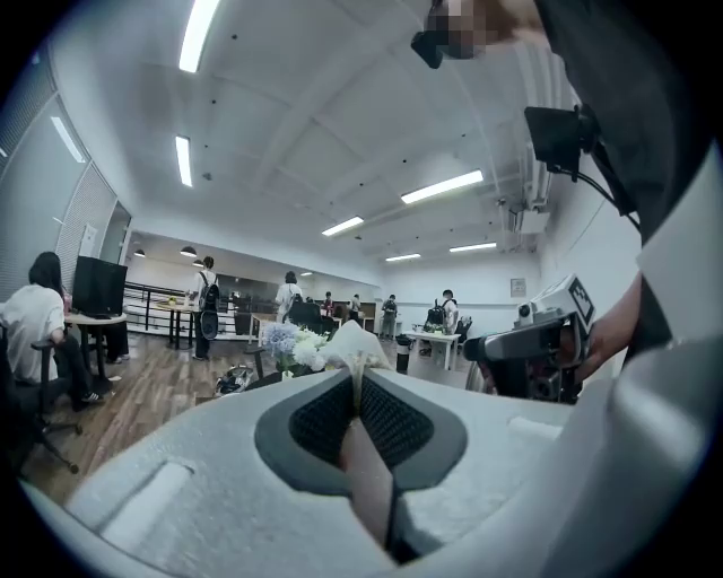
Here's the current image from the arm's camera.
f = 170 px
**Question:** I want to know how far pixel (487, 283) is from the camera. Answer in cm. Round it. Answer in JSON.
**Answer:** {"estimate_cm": 455}

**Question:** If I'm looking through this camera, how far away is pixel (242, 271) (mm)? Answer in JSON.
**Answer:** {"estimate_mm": 4490}

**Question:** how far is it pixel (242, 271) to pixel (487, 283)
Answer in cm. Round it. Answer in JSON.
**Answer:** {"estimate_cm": 746}

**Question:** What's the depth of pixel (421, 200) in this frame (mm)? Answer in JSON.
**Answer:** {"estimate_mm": 3366}

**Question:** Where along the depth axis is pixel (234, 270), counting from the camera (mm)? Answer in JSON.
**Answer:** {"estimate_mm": 4334}

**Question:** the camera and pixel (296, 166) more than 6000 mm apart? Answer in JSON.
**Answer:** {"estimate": false}

